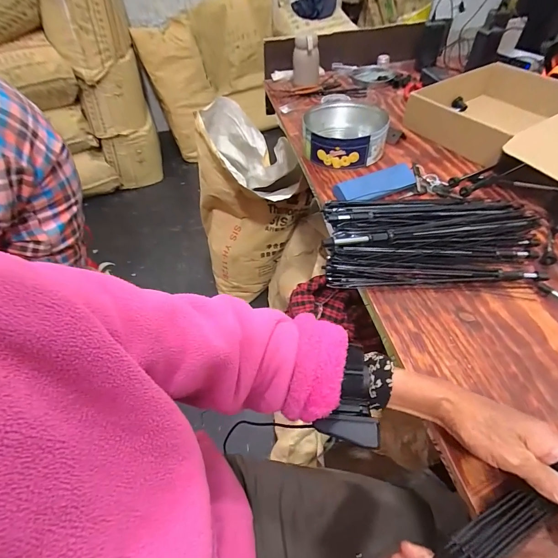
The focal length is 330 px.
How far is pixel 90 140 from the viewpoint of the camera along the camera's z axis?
2096 mm

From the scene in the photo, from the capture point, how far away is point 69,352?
0.194 metres

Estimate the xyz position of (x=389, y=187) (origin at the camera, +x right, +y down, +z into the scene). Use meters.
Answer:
(0.226, -0.187, 0.669)

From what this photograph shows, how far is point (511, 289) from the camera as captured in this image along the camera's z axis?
1.628ft

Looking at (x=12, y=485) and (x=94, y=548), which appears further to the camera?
(x=94, y=548)

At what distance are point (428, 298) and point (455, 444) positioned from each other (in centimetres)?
20.5

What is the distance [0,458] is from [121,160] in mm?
2398

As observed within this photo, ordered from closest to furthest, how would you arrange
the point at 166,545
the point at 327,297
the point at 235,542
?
1. the point at 166,545
2. the point at 235,542
3. the point at 327,297

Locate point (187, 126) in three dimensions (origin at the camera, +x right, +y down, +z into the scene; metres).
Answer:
(-0.667, -1.114, 2.388)

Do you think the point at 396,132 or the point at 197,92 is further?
the point at 197,92

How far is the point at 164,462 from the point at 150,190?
2354 millimetres

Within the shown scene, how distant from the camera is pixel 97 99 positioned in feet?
6.320

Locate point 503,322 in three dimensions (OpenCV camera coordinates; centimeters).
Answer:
(32.1, 6.2, 46.6)

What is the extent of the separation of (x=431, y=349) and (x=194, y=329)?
12.76 inches

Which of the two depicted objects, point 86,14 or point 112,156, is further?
point 112,156

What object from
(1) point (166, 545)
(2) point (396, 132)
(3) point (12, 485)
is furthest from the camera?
(2) point (396, 132)

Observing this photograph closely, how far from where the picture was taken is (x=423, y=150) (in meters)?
0.795

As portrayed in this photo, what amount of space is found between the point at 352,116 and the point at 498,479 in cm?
82.9

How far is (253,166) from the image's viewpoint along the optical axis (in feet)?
3.607

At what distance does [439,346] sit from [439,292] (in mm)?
96

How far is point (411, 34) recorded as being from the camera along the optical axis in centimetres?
116.0

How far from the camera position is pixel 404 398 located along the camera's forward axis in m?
0.345

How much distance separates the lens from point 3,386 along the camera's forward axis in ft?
0.548
